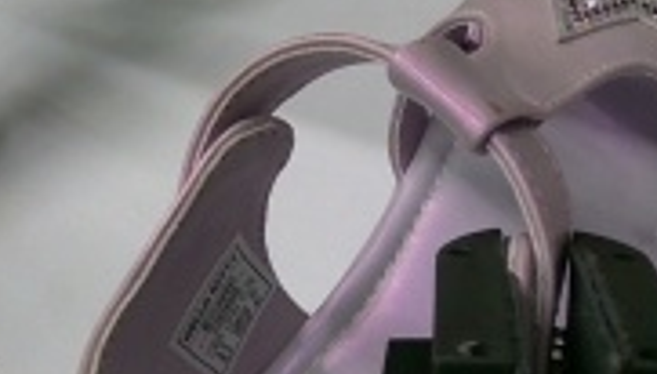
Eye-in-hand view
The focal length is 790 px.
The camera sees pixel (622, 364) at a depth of 6.8 centimetres.
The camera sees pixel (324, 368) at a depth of 14.9 centimetres.
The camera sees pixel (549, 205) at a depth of 9.6 centimetres.
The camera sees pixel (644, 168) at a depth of 16.1 centimetres.
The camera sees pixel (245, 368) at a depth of 14.5 centimetres.
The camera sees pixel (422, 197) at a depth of 16.0 centimetres.
